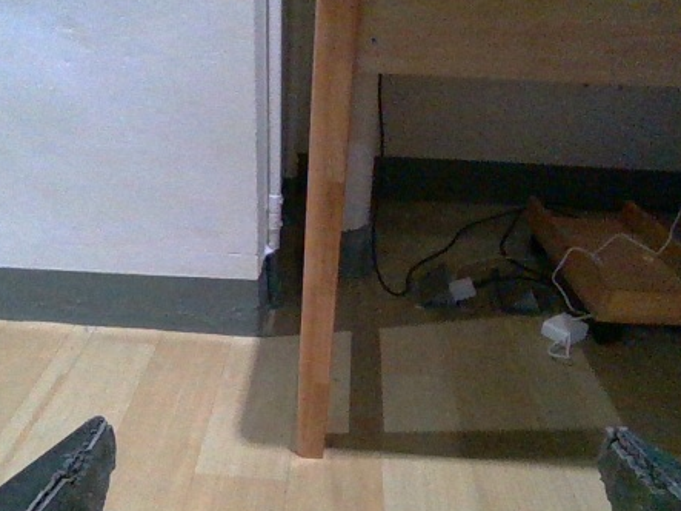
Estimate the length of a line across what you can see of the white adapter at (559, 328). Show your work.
Real span ≈ 7.0 cm
Opposite edges: (544, 321), (583, 339)
Span in pixels = √((583 − 544)² + (339 − 321)²) = 43 px
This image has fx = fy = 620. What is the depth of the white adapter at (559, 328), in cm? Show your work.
Distance from the camera = focal length × real span ÷ span in pixels = 620 × 7.0 ÷ 43 = 100.9 cm
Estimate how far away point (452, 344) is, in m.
1.05
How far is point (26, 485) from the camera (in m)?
0.08
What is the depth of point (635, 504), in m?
0.09
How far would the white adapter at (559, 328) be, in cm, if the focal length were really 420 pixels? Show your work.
Distance from the camera = focal length × real span ÷ span in pixels = 420 × 7.0 ÷ 43 = 68.4 cm
